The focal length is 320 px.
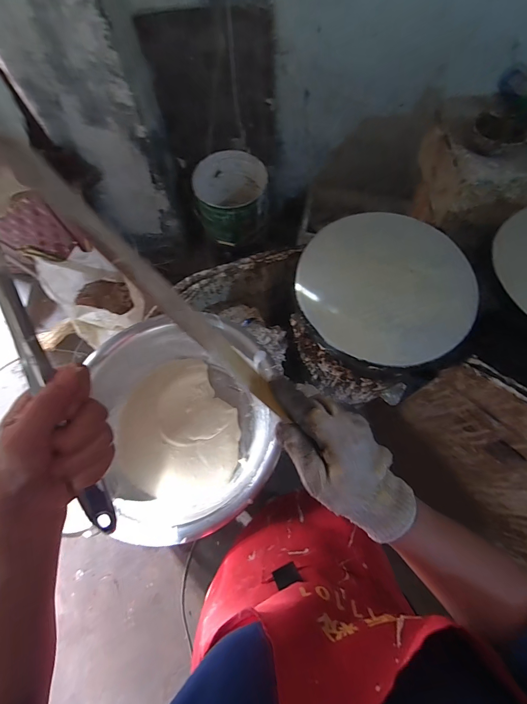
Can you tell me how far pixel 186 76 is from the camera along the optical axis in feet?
4.041

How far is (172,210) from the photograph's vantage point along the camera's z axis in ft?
5.160

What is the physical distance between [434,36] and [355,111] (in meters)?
0.334

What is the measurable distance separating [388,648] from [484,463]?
3.648 ft

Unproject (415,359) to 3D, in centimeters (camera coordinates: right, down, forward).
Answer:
(31.0, 1.5, 65.8)

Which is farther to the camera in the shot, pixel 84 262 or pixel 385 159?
pixel 385 159

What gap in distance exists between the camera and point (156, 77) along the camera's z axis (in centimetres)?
131.1

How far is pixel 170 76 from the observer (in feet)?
4.203

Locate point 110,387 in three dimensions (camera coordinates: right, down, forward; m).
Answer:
(-0.396, 0.093, 0.835)

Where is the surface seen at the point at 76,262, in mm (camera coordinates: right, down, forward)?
(-603, -287, 1036)

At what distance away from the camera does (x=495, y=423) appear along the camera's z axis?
896 mm

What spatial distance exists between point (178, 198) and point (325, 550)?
157.8 centimetres

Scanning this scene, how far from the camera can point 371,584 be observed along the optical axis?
42.2 centimetres

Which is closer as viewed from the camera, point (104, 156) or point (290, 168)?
point (104, 156)

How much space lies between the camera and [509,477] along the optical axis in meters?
1.055

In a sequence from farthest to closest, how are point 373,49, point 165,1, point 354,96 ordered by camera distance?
point 354,96 > point 373,49 > point 165,1

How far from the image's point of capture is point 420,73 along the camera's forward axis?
1.214 meters

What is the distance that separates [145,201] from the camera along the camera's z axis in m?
1.517

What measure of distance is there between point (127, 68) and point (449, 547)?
146.9 cm

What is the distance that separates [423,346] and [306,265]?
1.007ft

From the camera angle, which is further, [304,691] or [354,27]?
[354,27]

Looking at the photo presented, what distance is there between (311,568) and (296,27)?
1.562 metres

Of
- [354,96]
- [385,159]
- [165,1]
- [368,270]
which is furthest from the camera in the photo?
[385,159]
